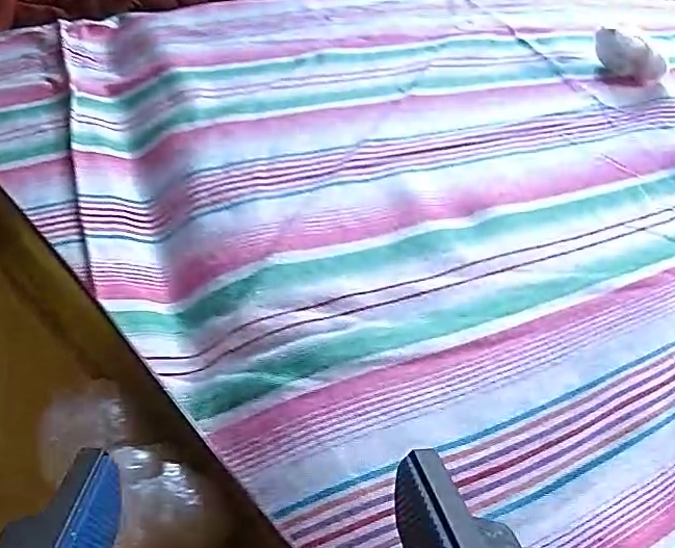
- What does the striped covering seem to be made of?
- Woven fabric
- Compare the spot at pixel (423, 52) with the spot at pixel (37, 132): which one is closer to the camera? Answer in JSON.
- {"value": "spot at pixel (37, 132)"}
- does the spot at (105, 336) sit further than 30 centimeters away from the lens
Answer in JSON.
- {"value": false}
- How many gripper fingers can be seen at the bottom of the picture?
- Two fingers
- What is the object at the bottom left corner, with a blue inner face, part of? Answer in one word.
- Gripper
